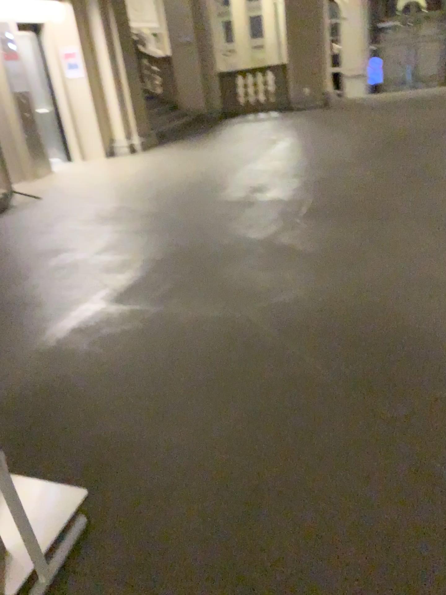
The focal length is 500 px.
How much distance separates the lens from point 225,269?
3.37 metres

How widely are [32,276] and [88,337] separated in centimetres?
129

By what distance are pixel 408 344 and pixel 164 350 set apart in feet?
3.82

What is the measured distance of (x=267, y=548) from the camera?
1421mm

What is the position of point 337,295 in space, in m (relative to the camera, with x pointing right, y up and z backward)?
(0.65, -0.02, -2.81)

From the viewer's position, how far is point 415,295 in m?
2.69

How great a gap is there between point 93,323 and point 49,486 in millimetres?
1413

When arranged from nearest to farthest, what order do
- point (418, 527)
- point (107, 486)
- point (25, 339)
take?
1. point (418, 527)
2. point (107, 486)
3. point (25, 339)

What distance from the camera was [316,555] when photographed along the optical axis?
138 cm

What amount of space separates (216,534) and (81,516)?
46 cm

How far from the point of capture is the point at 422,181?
4.78 metres

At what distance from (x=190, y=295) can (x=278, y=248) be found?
34.0 inches

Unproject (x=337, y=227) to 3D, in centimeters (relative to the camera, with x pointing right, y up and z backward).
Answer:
(89, 49, -385)

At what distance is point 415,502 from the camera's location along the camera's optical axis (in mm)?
1508

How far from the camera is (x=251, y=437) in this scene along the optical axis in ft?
6.08

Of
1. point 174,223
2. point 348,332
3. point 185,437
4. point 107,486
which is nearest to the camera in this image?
point 107,486

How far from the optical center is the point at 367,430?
71.1 inches

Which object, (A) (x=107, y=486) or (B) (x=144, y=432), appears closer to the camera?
(A) (x=107, y=486)

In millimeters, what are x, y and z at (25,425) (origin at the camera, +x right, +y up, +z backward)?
(-826, -565, -2098)

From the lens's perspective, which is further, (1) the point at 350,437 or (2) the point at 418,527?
(1) the point at 350,437

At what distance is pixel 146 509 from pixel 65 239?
339cm

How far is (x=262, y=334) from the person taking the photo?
252cm

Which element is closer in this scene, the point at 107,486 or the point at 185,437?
the point at 107,486
